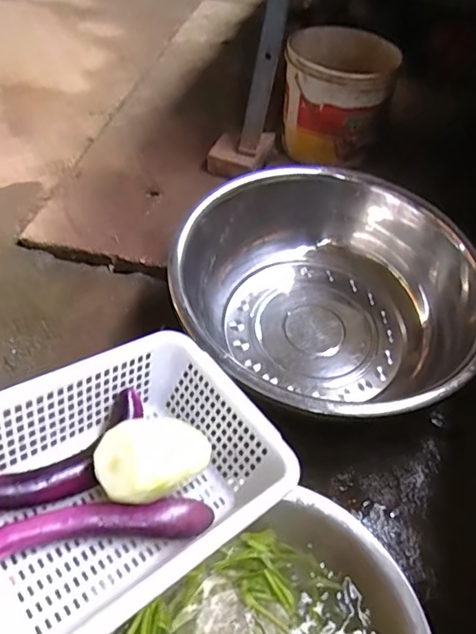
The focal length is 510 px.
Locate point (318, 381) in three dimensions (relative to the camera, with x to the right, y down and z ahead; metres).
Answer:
(0.131, 0.106, 0.831)

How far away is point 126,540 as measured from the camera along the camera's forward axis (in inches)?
18.82

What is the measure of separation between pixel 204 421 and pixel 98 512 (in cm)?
14.4

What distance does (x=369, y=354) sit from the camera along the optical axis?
33.93 inches

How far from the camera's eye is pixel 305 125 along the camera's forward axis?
3.618 feet

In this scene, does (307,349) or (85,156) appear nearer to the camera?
(307,349)

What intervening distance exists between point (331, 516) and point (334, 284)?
479mm

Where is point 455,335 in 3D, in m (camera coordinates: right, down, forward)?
(0.296, 0.026, 0.694)

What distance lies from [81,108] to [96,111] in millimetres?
42

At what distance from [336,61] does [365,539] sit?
1.00 metres

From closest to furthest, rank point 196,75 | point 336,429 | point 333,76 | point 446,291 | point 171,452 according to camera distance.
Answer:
point 171,452
point 446,291
point 336,429
point 333,76
point 196,75

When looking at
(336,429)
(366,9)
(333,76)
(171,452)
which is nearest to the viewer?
(171,452)

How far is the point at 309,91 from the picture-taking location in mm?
1047

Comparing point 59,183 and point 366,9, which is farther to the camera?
point 366,9

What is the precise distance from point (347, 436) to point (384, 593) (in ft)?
1.00

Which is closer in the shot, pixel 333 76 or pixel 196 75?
pixel 333 76

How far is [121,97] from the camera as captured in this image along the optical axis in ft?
4.48

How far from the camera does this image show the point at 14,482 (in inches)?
17.93

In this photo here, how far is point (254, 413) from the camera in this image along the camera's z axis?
52.1cm

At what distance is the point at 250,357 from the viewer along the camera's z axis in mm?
852

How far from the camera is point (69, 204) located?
1.04 meters

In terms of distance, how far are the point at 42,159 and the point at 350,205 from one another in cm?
74.0

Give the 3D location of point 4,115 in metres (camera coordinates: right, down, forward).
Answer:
(-0.588, -0.507, 1.282)
